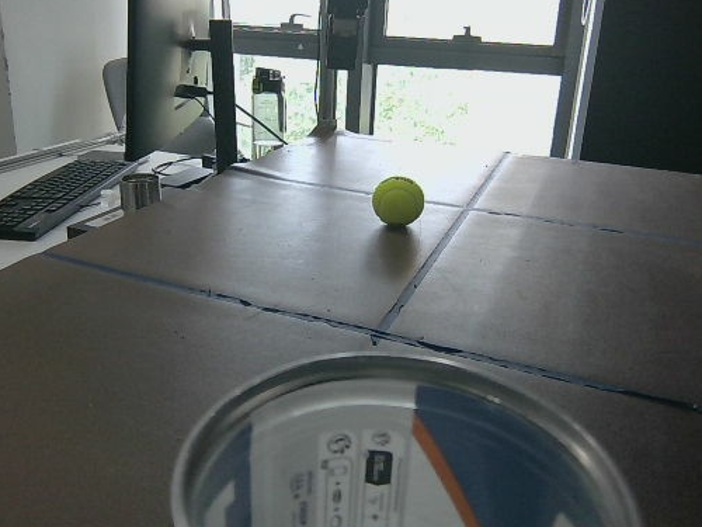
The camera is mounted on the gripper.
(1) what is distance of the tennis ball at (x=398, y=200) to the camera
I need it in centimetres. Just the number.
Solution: 81.7
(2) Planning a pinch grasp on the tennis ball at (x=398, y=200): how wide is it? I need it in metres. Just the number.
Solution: 0.064
